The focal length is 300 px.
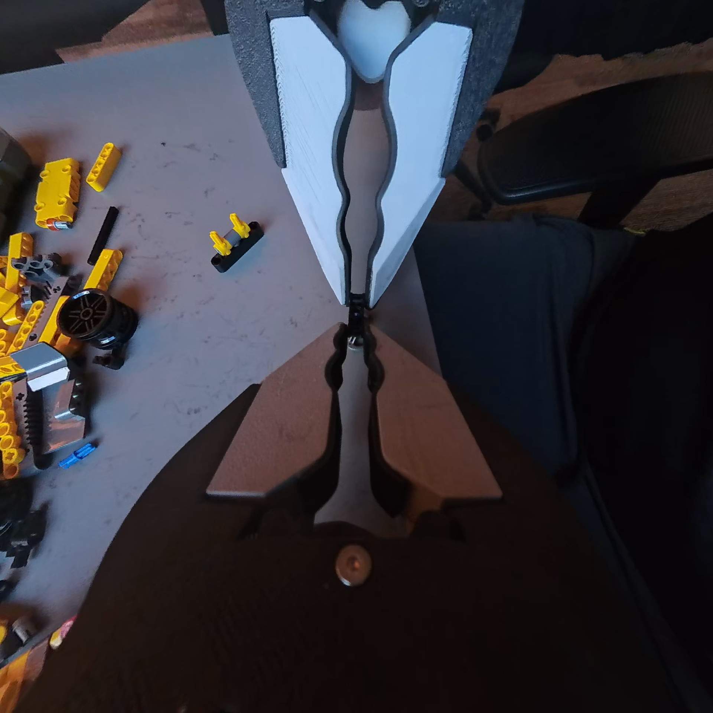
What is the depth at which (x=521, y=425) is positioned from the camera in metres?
0.23

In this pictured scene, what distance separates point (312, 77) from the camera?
0.10 meters

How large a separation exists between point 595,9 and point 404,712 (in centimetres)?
33.5

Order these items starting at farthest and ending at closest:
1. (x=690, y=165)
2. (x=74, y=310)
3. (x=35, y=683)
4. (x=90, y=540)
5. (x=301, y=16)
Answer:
(x=690, y=165) → (x=74, y=310) → (x=90, y=540) → (x=301, y=16) → (x=35, y=683)

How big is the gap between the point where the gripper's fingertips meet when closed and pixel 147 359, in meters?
0.12

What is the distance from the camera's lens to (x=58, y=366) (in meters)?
0.16

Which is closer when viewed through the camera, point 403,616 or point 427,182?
point 403,616

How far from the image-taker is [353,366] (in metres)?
0.16

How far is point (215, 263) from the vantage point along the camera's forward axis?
18.7 cm

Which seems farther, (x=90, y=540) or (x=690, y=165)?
(x=690, y=165)

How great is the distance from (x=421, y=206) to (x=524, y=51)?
21.0cm

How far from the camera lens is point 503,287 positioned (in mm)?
261

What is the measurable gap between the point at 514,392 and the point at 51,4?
0.52m

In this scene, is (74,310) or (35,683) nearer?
(35,683)

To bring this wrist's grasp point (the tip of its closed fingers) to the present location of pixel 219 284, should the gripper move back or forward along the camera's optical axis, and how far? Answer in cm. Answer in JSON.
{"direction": "forward", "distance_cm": 3.6}

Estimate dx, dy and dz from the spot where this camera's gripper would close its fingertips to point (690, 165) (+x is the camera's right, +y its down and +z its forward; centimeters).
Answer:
(26.3, -13.5, 8.3)

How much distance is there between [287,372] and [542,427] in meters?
0.21

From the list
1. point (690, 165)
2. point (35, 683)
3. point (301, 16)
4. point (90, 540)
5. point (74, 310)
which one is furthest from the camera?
point (690, 165)

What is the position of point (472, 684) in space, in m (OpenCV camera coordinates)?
(0.015, 0.042, 0.039)

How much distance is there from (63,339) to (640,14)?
41.3 centimetres

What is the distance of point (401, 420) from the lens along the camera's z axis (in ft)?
0.27

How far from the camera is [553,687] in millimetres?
38

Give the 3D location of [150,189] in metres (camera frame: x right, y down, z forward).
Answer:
(-0.151, -0.122, 0.219)

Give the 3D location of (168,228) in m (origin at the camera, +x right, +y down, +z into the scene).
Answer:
(-0.129, -0.088, 0.206)

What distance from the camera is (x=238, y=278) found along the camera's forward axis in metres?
0.19

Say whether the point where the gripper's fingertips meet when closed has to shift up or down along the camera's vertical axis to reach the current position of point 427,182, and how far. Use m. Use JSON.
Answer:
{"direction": "up", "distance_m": 0.052}

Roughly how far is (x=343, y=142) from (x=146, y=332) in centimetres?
15.4
